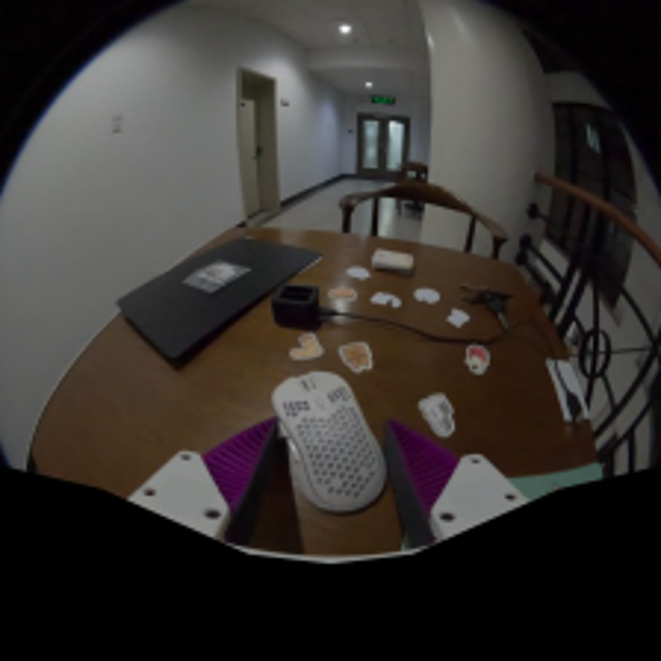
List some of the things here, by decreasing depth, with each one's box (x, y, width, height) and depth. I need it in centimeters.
- wooden chair: [339, 180, 169, 80]; 105.3 cm
- sticker: [345, 266, 27, 14]; 41.2 cm
- small white box: [372, 248, 41, 26]; 41.2 cm
- sticker: [183, 260, 68, 32]; 38.3 cm
- sticker: [328, 286, 29, 15]; 36.2 cm
- sticker: [413, 289, 27, 15]; 36.1 cm
- sticker: [372, 292, 29, 15]; 35.2 cm
- sticker: [446, 310, 23, 18]; 32.5 cm
- black laptop: [118, 239, 204, 124]; 31.5 cm
- black charging dock: [271, 283, 51, 47]; 29.0 cm
- sticker: [289, 333, 36, 27]; 28.1 cm
- sticker: [339, 342, 33, 30]; 27.1 cm
- sticker: [466, 345, 24, 30]; 26.9 cm
- sticker: [419, 392, 35, 45]; 21.8 cm

